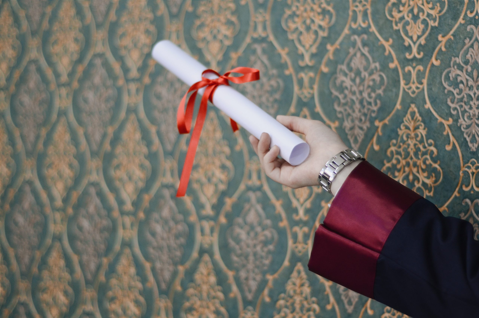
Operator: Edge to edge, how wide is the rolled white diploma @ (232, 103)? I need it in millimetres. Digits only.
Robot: 28
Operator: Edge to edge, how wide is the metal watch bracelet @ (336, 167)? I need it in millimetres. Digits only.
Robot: 17
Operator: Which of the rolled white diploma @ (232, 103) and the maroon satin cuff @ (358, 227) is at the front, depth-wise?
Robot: maroon satin cuff
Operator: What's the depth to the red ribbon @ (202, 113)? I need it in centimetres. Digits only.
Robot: 56.6
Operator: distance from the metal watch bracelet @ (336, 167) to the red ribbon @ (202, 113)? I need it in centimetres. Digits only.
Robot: 18.5
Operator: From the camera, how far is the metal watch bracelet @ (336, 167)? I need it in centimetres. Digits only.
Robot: 48.4
